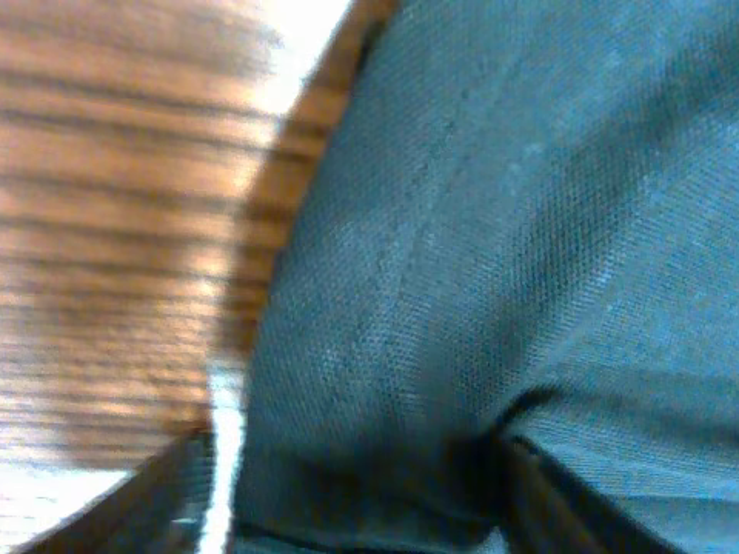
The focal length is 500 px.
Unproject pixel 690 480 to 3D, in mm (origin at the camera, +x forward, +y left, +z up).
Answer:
(112, -71, -45)

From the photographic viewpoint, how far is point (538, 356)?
0.090 m

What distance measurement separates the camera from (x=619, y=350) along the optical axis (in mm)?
98

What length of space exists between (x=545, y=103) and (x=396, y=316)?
0.041 meters

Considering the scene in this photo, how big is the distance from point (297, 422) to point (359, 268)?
2.9cm

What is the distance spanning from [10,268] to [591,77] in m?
0.098

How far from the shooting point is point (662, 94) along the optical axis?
0.083 meters

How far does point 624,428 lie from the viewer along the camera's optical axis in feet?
0.334

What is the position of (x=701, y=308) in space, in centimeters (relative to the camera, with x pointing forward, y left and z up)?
(9.9, -6.5, -0.6)

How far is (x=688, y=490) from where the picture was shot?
115mm

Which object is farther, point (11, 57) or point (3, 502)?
point (3, 502)

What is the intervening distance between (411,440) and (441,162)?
0.050 metres

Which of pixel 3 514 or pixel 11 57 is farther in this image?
pixel 3 514

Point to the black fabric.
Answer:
(479, 308)

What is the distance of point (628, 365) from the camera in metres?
0.101

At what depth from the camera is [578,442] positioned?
0.098m

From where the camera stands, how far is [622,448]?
0.334 feet
